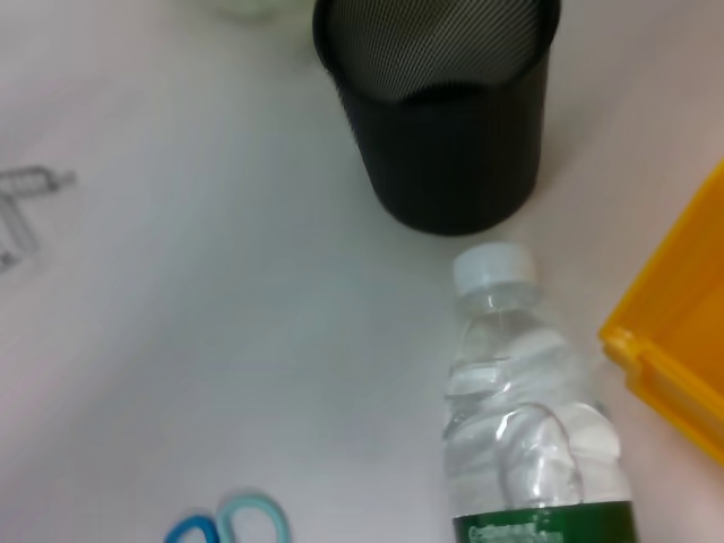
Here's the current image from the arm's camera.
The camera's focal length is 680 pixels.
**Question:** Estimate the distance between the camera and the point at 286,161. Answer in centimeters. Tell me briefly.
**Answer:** Its depth is about 34.2 centimeters.

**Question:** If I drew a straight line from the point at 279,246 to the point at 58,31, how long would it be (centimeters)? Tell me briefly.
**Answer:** Somewhere around 20.7 centimeters.

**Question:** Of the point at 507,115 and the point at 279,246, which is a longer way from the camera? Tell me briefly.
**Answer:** It's the point at 279,246.

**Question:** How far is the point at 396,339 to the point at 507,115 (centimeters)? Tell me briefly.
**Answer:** 10.8 centimeters

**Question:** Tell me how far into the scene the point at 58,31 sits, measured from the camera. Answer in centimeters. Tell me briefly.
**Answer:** 40.5 centimeters or so.

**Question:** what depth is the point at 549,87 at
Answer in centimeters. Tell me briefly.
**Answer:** Close to 32.8 centimeters.

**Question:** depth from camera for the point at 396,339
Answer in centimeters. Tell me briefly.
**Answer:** Its depth is about 29.6 centimeters.

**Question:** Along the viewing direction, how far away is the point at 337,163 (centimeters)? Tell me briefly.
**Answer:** Looks like 33.5 centimeters.

